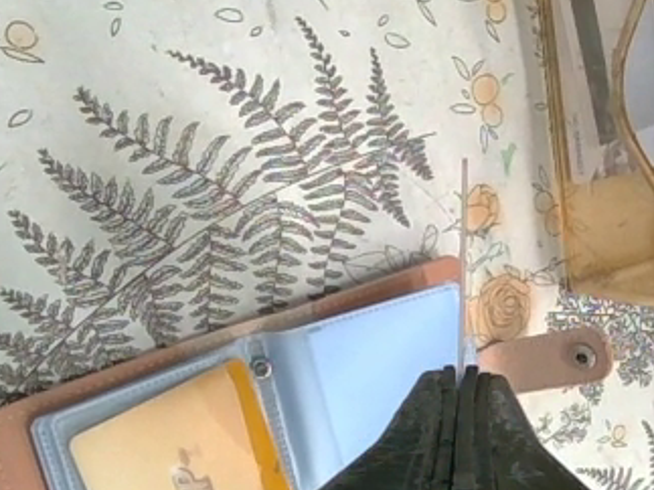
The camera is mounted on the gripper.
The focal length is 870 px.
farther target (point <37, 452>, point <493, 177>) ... Point <493, 177>
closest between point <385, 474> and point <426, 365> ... Point <385, 474>
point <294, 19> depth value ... 28 centimetres
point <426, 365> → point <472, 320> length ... 5 centimetres
